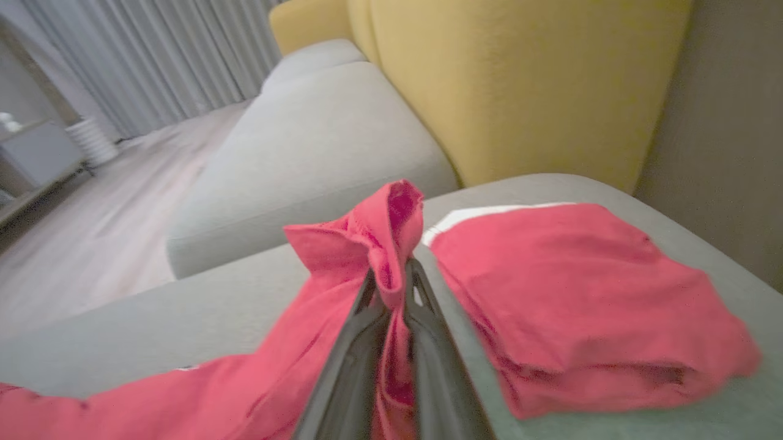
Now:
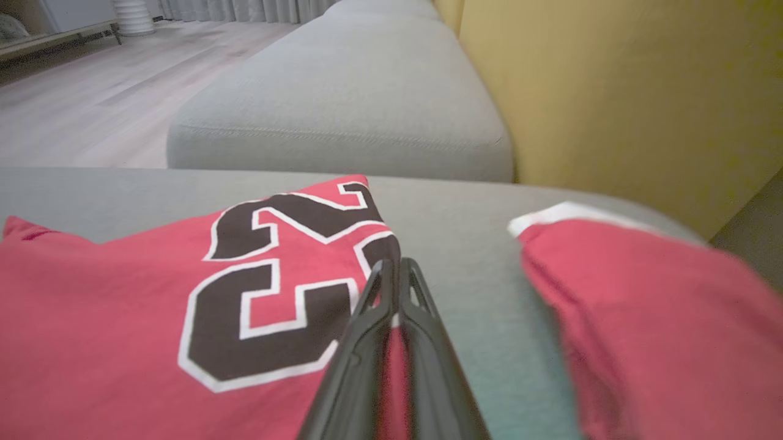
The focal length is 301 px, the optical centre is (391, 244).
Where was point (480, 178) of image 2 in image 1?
[427, 193]
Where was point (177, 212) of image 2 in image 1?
[196, 313]
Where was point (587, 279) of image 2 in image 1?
[467, 263]
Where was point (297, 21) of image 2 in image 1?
[242, 98]
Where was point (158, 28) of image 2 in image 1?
[122, 150]
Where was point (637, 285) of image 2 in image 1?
[499, 256]
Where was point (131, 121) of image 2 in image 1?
[128, 243]
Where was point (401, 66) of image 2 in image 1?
[336, 123]
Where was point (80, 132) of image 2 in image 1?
[87, 268]
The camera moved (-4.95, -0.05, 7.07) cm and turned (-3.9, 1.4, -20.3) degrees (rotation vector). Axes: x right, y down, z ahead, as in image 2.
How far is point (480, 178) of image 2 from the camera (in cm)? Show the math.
Match in image 1: (427, 193)
Lens distortion: small
Without the rotation = (427, 193) rotated by (3.9, -1.4, 20.3) degrees = (439, 187)
Shift in x = 439 - 480 = -41 px
Pixels from centre = 439 - 391 = 48 px
Depth = (focal length * move right - pixels from centre * move ahead) / shift = (301 * (-4.95) - 48 * 7.07) / (-41) = (-1489.95 - 339.36) / (-41) = -1829.31 / (-41) = 44.6 cm
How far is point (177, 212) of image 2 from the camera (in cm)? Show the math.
Match in image 1: (196, 313)
Lens distortion: small
Without the rotation = (196, 313) rotated by (3.9, -1.4, 20.3) degrees = (178, 220)
Shift in y = 220 - 212 = 8 px, too small to triangulate
Estimated depth ~ 21.8 cm
